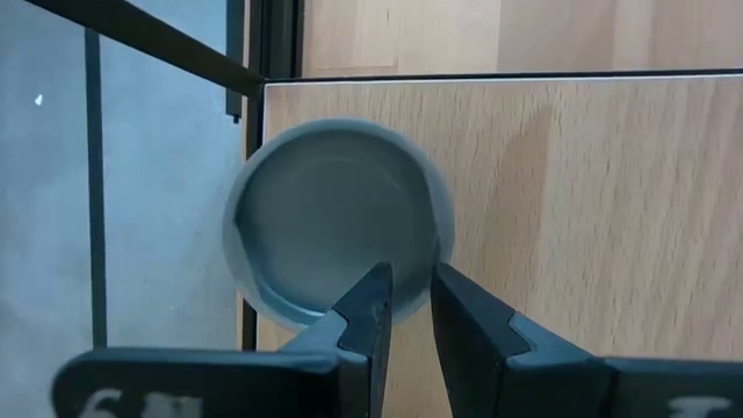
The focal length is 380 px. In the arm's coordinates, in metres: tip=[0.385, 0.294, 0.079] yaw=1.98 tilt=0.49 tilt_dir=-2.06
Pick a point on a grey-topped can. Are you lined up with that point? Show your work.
Grey-topped can: at (337, 221)
Where the gripper would land: (422, 270)
Error right in the picture ≈ -0.029 m
Error up in the picture ≈ 0.017 m
Picture right, in the arm's axes = (cos(yaw), sin(yaw)) = (cos(1.98), sin(1.98)) = (-0.398, 0.917)
Picture up, in the arm's axes = (-sin(yaw), cos(yaw)) = (-0.917, -0.398)
Move = error right × picture right + error up × picture up = -0.029 × (-0.398, 0.917) + 0.017 × (-0.917, -0.398) = (-0.004, -0.033) m
Target = tip + move = (0.385, 0.294) + (-0.004, -0.033) = (0.381, 0.261) m
Length of the move = √((-0.004)² + (-0.033)²) = 0.033 m
Lined up (within 0.02 m)? 0.033 ≥ 0.02, so no
